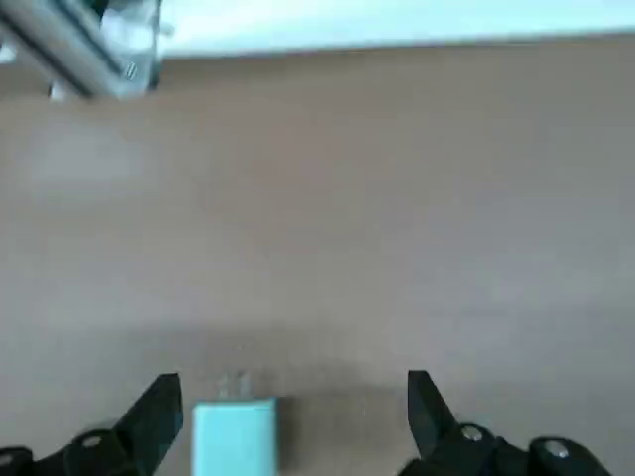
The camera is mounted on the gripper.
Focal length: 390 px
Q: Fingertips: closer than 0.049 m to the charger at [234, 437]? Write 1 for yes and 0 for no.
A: 0
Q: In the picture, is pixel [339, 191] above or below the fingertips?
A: above
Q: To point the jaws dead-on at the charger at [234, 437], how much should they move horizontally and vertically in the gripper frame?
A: left 0.036 m, down 0.056 m
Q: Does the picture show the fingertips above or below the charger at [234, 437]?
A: above
